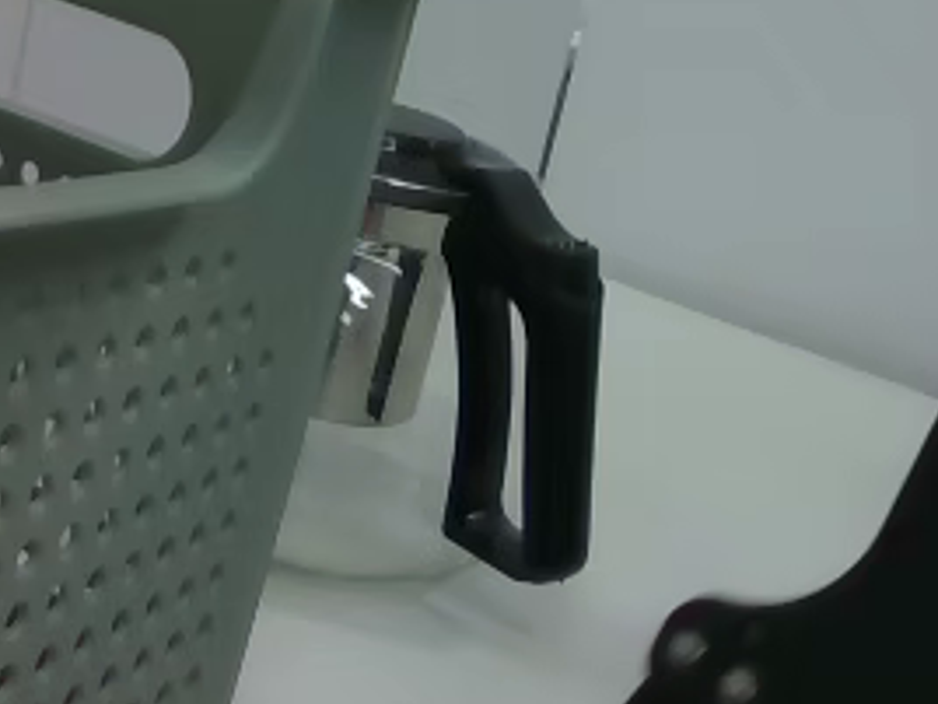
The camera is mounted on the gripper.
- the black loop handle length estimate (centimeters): 11
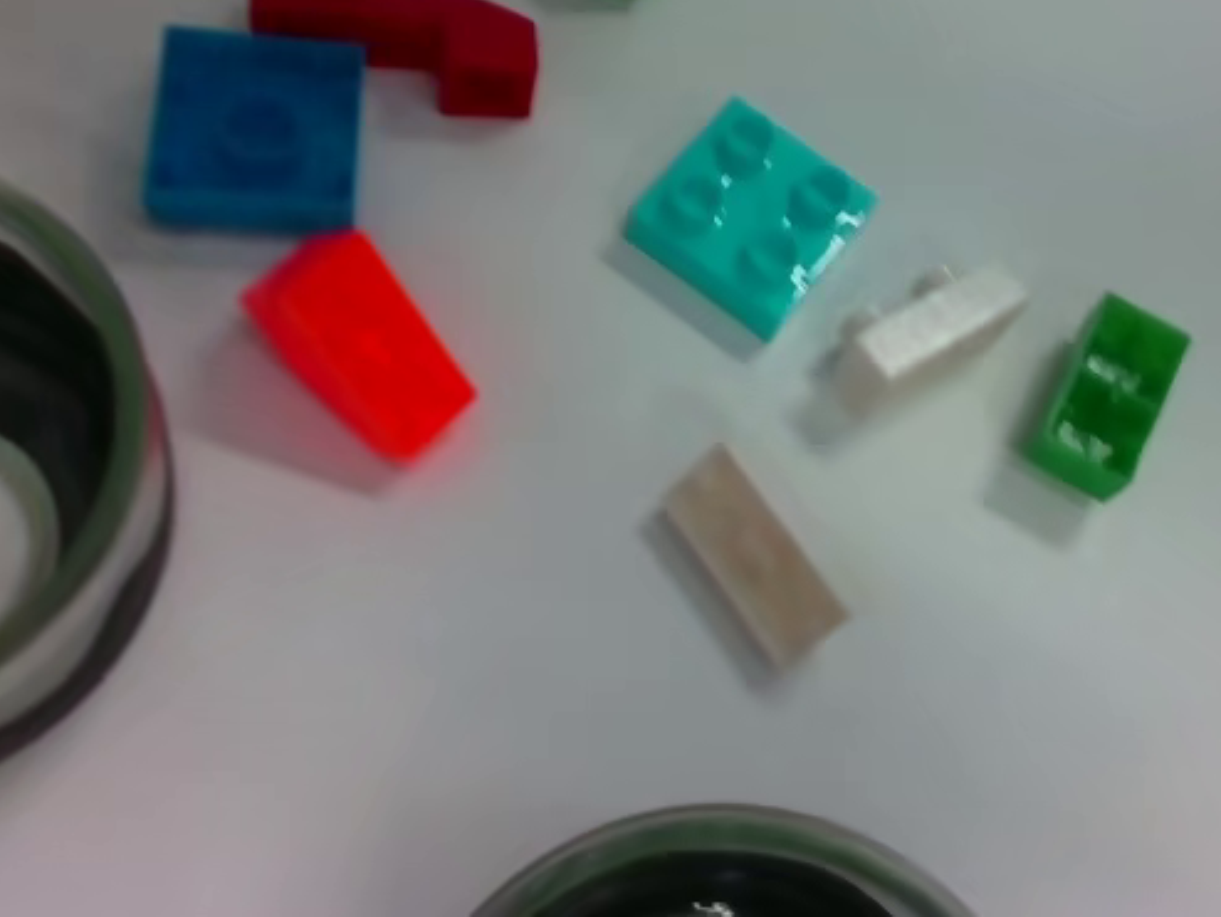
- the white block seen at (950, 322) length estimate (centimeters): 3
